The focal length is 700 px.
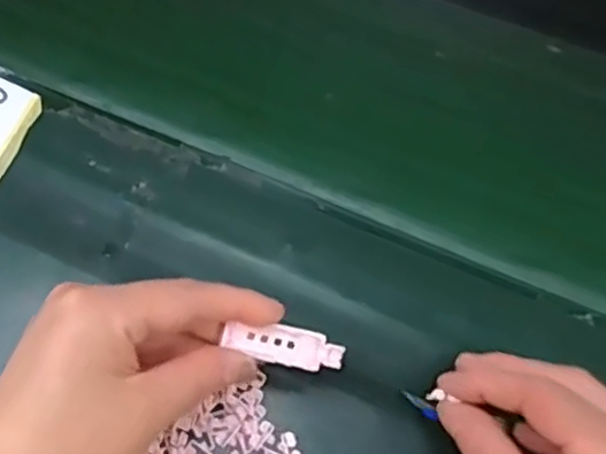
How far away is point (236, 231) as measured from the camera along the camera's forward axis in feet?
1.244

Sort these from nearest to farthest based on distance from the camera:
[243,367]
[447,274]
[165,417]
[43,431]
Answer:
[43,431]
[165,417]
[243,367]
[447,274]

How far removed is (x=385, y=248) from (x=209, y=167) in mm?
106

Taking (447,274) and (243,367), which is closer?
(243,367)

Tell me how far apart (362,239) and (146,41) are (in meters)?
0.209

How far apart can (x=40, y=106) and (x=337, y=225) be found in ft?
0.610

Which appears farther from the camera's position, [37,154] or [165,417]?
[37,154]

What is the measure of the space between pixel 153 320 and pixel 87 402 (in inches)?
1.52

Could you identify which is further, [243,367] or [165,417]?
[243,367]

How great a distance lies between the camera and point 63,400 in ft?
0.779

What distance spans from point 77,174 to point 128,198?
0.111 feet

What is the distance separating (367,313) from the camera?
1.243 ft

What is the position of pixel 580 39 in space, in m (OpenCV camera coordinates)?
(0.455, -0.315, 1.270)

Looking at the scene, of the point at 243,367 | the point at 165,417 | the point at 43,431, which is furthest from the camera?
the point at 243,367

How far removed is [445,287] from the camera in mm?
377

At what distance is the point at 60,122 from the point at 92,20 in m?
0.100

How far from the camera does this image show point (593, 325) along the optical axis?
0.376 meters

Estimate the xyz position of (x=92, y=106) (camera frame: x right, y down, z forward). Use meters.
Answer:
(-0.128, -0.073, 0.405)

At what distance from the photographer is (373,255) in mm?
379

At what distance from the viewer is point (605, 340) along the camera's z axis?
0.375 metres

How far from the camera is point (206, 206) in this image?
38.2cm

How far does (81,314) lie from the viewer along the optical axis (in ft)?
0.800

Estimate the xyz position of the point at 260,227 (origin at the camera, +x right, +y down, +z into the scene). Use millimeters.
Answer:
(-25, 0, 381)
